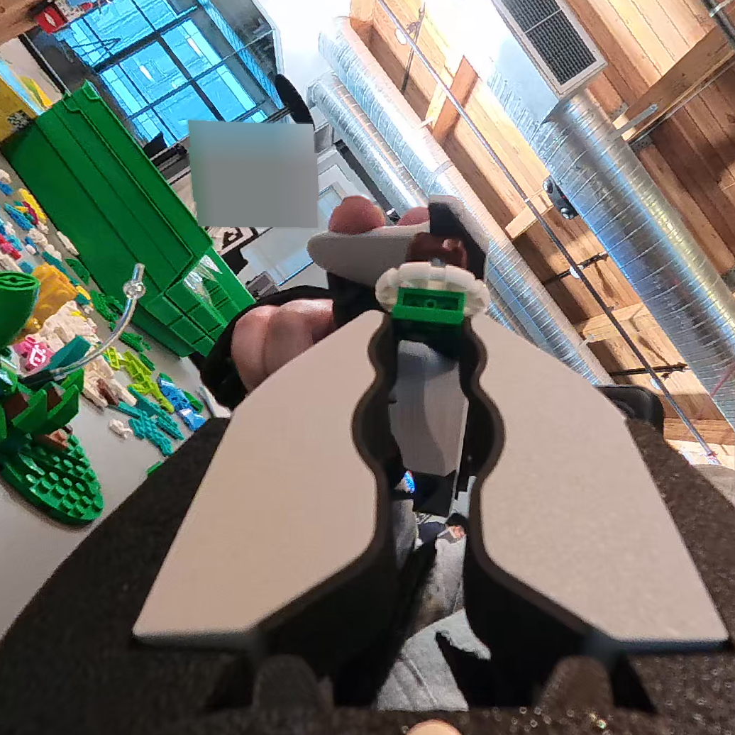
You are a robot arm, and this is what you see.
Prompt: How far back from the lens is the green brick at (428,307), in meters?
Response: 0.131 meters

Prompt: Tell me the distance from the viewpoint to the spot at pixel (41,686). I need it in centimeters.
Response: 6.2 centimeters

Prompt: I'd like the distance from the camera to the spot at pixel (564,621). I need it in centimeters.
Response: 6.3 centimeters

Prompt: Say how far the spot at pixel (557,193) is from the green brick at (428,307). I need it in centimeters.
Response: 375.4 centimeters

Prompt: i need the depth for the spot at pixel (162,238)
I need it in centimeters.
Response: 66.3 centimeters

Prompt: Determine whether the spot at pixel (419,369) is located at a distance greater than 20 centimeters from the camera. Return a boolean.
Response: False

